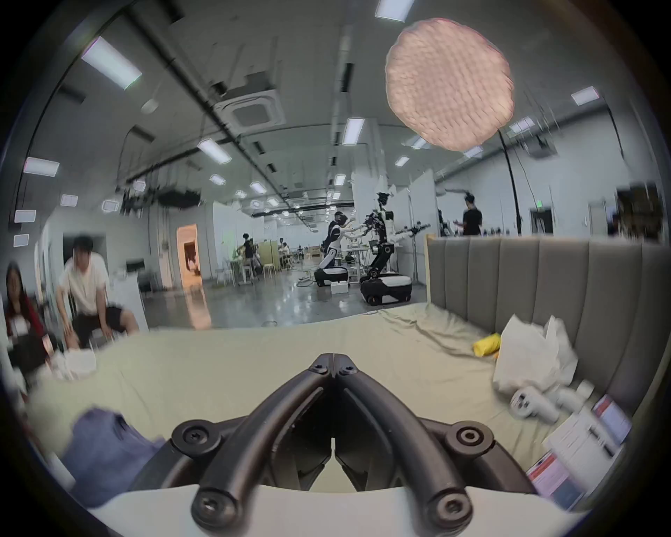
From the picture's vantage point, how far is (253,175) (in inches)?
242.39

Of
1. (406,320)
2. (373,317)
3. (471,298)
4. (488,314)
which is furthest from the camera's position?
(373,317)

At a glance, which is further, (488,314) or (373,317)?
(373,317)

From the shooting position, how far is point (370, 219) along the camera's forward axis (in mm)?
2637

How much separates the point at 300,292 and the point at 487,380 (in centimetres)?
359.7

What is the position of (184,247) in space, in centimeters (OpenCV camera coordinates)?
(-547.1, -76.4, 578.4)

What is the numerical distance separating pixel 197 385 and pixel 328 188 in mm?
7321

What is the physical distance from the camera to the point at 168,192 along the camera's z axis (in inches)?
173.54

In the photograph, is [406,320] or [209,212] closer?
[406,320]

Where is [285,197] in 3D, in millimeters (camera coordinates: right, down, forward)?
(-1869, -2651, 6868)

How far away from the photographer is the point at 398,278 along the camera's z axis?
2.527m

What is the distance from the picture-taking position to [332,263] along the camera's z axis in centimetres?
421.6

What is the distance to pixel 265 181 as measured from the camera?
6460 mm

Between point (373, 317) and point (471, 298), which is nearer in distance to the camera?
point (471, 298)

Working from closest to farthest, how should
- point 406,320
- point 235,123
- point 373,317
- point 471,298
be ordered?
point 471,298 → point 406,320 → point 373,317 → point 235,123

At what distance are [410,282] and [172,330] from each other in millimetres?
2543

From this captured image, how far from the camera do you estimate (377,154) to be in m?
5.232

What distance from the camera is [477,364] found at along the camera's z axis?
424mm

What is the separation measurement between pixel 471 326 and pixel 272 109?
11.913ft

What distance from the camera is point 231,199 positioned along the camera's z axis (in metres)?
6.482

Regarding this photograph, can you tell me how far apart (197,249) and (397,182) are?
7483 millimetres

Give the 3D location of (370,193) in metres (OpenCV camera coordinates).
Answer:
(1.029, -2.228, 5.572)

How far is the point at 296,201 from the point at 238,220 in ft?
7.492
